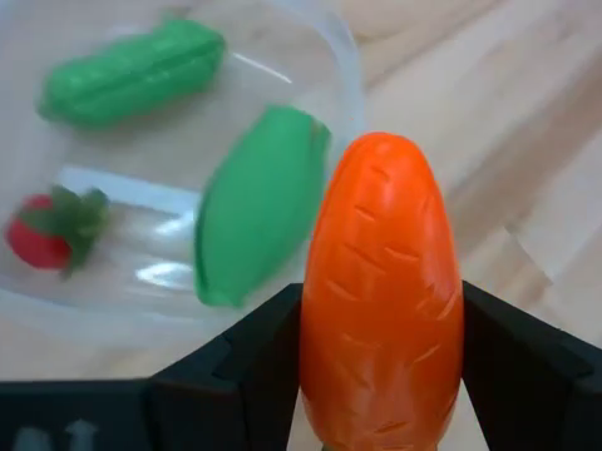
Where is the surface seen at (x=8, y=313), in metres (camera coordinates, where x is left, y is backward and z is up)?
(0.129, -0.190, -0.039)

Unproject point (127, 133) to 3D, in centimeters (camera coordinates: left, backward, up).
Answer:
(8.6, -21.0, 4.6)

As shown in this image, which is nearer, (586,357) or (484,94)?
(586,357)

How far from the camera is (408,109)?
24.2cm

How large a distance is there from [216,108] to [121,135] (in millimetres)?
49

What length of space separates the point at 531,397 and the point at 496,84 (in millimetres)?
244

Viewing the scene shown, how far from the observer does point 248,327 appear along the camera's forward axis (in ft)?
0.259

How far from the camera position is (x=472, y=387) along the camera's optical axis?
87 millimetres

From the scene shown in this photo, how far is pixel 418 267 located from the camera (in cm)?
7.9

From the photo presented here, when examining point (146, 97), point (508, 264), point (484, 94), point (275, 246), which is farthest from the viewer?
point (484, 94)

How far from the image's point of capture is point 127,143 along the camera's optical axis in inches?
8.23

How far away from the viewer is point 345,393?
0.084 m

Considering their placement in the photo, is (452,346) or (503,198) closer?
(452,346)

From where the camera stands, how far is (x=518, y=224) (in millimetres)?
233

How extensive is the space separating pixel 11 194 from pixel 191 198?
0.265ft

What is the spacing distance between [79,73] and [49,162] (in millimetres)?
46

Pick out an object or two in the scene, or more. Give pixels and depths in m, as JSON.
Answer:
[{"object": "carrot", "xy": [380, 288], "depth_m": 0.080}, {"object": "tupperware", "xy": [322, 75], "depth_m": 0.240}]

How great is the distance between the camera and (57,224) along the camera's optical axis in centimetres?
16.7
